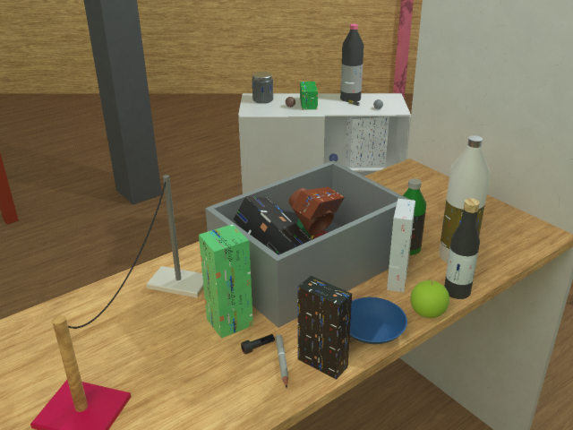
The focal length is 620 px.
The camera sees the bowl @ (376,321) at a depth of 1.30 m.
In this image, the depth of the bottle @ (462,187) is roughly 1.37 m.
Looking through the camera, point (158,280) is about 1.41 m away.
The distance between the lens and the box @ (226,279) is 1.20 m.
The range from the camera to the bolt @ (256,343) is 1.23 m.
